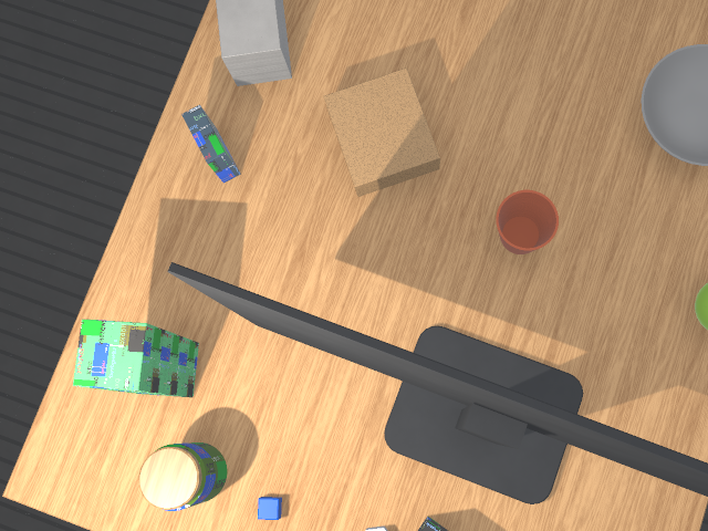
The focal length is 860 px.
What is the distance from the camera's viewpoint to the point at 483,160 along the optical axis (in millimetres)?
1150

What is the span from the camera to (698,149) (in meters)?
1.122

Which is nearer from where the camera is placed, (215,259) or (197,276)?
(197,276)

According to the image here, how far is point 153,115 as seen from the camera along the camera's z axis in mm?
2121

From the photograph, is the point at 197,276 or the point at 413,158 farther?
the point at 413,158

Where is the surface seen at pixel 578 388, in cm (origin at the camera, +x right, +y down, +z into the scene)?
(28.2, 15.5, 107.5)

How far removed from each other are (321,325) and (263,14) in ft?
2.010

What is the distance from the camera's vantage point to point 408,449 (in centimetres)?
107.9

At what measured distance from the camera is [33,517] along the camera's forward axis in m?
1.965

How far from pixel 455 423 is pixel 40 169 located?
1.430m

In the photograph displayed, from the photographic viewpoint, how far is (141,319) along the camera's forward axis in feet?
3.770

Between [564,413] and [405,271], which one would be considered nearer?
[564,413]

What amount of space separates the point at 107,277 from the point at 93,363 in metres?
0.262

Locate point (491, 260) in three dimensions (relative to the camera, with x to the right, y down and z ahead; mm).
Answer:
(181, -7, 1124)

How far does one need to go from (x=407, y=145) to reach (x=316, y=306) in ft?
0.790

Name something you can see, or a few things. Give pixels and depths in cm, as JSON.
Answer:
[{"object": "jar", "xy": [183, 476], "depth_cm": 97.5}, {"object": "cube", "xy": [269, 508], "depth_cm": 106.5}, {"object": "monitor", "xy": [481, 460], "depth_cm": 106.9}, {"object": "box", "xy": [383, 132], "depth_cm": 111.6}]

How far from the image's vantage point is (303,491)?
1090mm

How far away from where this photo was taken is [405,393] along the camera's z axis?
1092 millimetres
